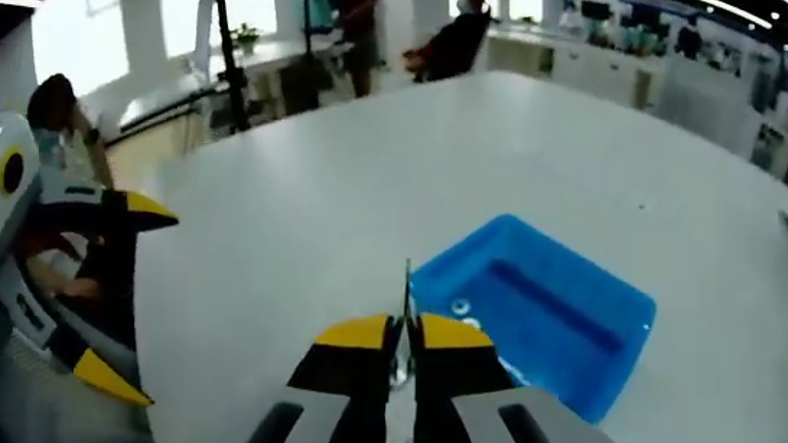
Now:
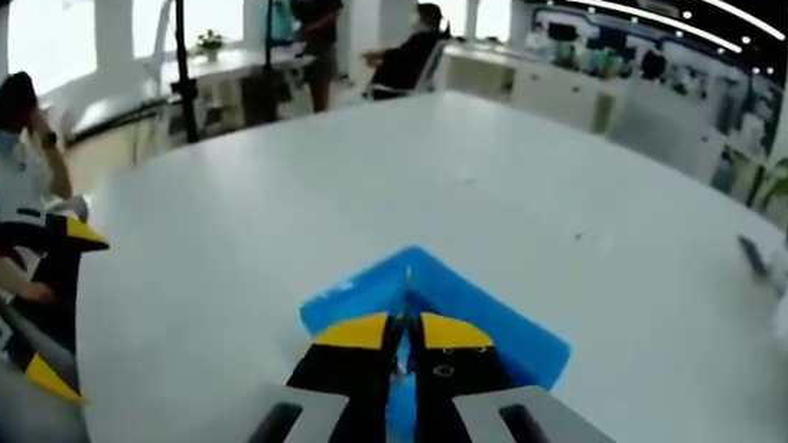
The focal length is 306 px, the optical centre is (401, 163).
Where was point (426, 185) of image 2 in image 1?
[492, 160]
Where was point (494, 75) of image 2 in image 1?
[531, 56]
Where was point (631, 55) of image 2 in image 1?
[665, 32]
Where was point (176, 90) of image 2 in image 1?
[224, 79]
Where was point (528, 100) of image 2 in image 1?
[570, 79]
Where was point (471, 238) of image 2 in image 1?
[544, 210]
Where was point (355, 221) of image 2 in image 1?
[430, 197]
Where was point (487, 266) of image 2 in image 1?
[562, 235]
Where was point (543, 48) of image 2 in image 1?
[577, 27]
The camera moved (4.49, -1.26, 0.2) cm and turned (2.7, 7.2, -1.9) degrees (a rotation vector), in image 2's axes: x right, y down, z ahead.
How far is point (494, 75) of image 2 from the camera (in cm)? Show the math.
In image 1: (531, 56)
Lens distortion: too large to triangulate
Estimated depth ≈ 361.7 cm
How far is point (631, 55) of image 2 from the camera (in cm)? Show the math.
In image 1: (665, 32)
Lens distortion: too large to triangulate
Estimated depth ≈ 377.5 cm
